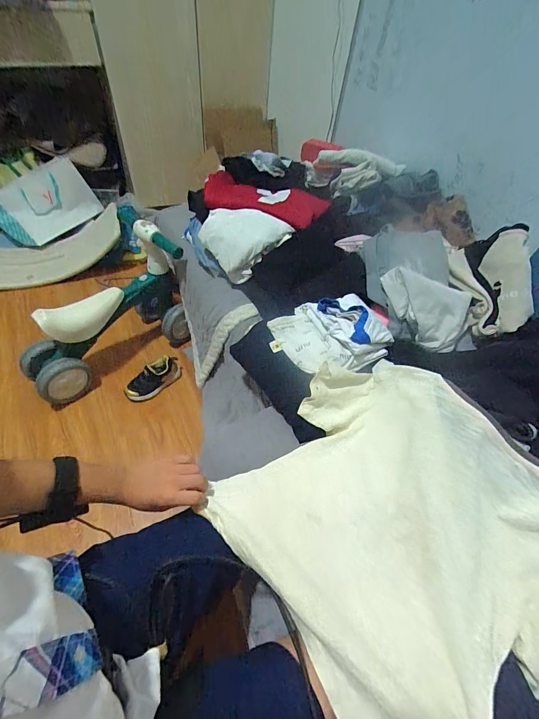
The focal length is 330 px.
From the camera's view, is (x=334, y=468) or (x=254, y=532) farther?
(x=334, y=468)

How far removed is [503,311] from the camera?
2.230 feet

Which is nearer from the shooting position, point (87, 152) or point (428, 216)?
point (428, 216)

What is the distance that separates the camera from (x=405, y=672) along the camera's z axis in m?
0.34

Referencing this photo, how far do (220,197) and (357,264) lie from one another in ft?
1.32

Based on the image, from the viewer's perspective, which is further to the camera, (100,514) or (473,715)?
(100,514)

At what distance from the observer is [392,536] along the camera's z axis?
42.4cm

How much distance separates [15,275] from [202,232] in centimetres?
111.9

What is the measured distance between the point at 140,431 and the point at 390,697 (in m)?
0.91

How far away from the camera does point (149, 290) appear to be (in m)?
1.21

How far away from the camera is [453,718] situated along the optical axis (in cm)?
31.1

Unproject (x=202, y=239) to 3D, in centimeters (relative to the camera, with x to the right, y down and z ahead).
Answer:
(-16.8, -30.3, 82.1)

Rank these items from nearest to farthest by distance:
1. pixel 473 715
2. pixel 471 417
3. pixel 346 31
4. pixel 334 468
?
1. pixel 473 715
2. pixel 471 417
3. pixel 334 468
4. pixel 346 31

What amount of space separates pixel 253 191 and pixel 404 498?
0.80 meters

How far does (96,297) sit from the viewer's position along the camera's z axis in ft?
3.31

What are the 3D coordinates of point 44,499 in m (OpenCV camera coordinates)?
(-0.243, 0.151, 0.352)

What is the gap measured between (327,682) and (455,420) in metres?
0.34

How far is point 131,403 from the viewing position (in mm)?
1068

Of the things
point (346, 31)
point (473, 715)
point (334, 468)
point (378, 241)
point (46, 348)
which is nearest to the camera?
point (473, 715)

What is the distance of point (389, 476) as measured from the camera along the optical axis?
47.5cm

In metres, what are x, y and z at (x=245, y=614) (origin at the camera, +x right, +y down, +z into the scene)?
(-0.034, 0.353, 0.452)

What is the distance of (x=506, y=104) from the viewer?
117.0cm

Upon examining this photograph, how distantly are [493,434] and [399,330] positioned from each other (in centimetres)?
29.3
